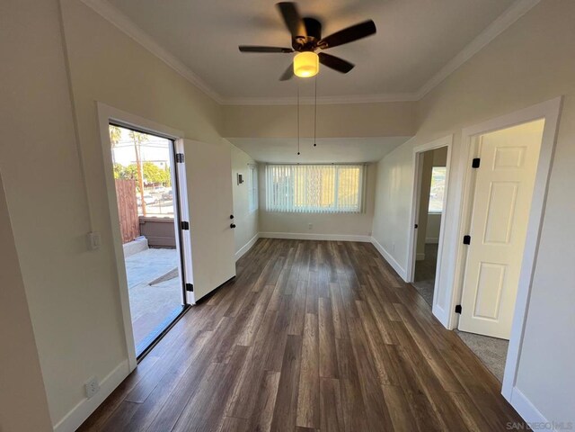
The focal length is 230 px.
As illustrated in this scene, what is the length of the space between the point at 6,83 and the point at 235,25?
4.69 ft

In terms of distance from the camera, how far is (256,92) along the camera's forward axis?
312cm

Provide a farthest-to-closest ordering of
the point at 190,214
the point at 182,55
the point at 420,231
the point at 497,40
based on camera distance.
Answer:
1. the point at 420,231
2. the point at 190,214
3. the point at 182,55
4. the point at 497,40

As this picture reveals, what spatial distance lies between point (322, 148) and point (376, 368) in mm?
3187

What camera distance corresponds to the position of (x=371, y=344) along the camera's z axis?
7.20 feet

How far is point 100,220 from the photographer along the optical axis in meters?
1.58

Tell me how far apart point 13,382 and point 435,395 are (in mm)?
2307

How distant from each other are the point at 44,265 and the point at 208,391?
1.35 m

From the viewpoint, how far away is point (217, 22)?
5.67 ft

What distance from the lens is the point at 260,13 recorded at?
1628 millimetres

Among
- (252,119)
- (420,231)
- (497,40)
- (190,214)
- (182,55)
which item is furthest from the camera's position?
(420,231)

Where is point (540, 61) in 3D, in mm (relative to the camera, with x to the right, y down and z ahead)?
(1566, -954, 1415)

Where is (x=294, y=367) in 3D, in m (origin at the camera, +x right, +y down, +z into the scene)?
(0.06, 1.27, 1.91)

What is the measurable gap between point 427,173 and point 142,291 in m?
4.96

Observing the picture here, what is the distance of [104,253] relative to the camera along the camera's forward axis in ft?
5.32

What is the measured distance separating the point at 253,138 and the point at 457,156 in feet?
8.47

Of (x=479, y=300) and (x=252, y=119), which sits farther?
(x=252, y=119)

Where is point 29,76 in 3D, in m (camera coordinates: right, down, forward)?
(-1.31, -0.71, 1.16)

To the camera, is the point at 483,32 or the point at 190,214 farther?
the point at 190,214

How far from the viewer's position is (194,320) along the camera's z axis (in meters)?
2.56

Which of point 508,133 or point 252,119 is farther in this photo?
point 252,119

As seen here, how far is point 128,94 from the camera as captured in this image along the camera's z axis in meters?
1.80

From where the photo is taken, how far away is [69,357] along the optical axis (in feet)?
4.61
